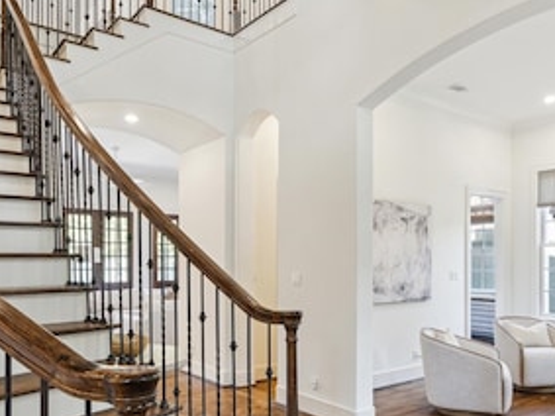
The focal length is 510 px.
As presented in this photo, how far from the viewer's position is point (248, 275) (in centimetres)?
566

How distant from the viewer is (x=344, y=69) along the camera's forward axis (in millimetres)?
4338

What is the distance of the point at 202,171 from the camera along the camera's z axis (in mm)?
6238

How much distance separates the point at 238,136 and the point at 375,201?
1.68 metres

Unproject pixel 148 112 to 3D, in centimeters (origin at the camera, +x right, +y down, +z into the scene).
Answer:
(-134, -96, 565)

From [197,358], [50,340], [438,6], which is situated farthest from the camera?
[197,358]

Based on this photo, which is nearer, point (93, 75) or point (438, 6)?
point (438, 6)

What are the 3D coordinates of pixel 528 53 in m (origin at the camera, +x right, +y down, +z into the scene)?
(2.41, -1.43, 4.90)

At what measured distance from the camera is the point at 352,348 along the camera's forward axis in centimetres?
397

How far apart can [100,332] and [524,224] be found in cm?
628

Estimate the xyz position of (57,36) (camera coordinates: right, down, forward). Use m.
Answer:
(-2.61, -2.00, 6.65)

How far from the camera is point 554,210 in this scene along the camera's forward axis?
675cm

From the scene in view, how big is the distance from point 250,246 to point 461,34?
3.21m

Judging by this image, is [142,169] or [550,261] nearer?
[550,261]

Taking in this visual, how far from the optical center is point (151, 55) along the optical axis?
17.6ft

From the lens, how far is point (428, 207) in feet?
20.0

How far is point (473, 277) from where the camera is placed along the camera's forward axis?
7.48m

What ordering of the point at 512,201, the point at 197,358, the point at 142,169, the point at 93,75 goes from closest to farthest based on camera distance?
1. the point at 93,75
2. the point at 197,358
3. the point at 512,201
4. the point at 142,169

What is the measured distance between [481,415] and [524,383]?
1.24 metres

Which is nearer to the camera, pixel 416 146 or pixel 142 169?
pixel 416 146

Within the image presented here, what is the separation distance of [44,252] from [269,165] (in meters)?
3.66

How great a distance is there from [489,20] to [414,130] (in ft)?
9.85

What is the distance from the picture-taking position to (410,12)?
3743mm
